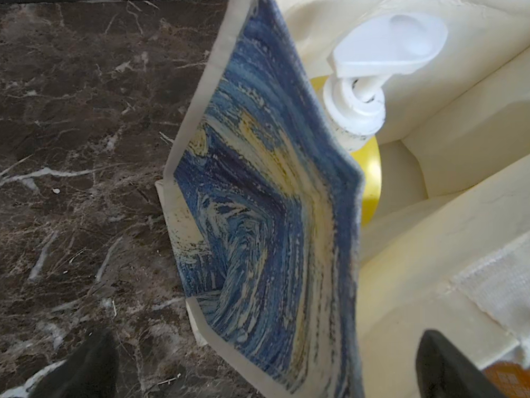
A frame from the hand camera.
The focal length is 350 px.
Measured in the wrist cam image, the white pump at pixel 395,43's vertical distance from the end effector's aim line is 6 cm up.
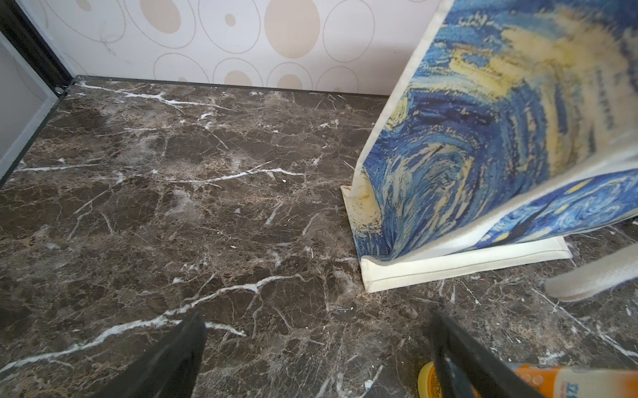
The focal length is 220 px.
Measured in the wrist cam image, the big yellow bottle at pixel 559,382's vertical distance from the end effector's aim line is 6 cm down.
